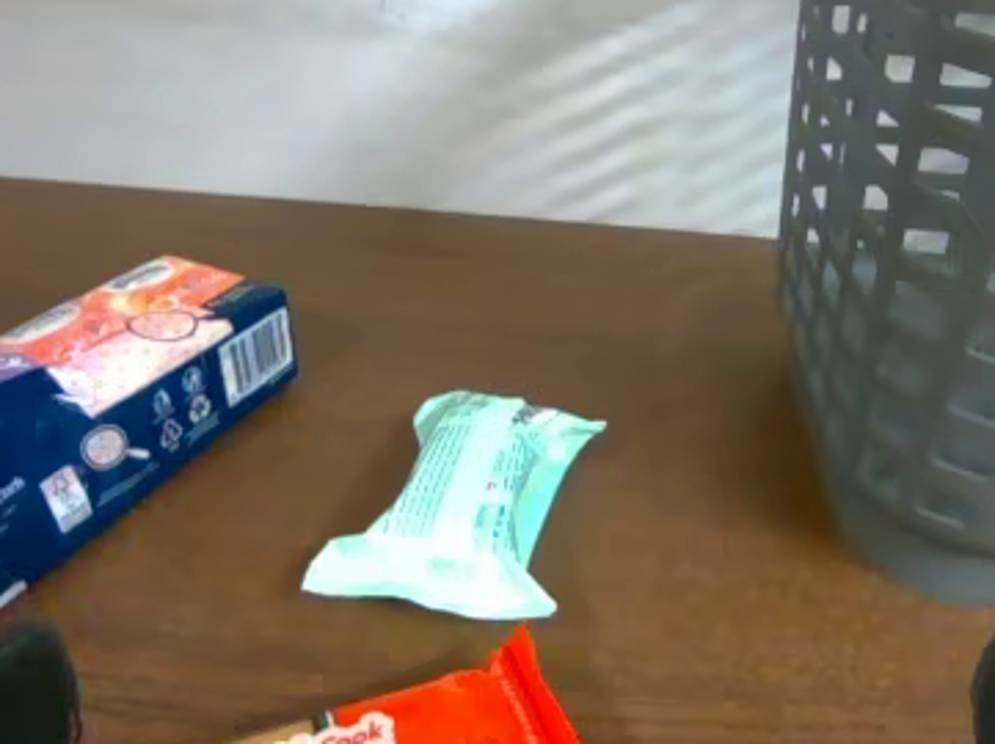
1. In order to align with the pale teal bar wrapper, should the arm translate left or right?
left
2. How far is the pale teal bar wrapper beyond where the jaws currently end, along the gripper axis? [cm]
16.9 cm
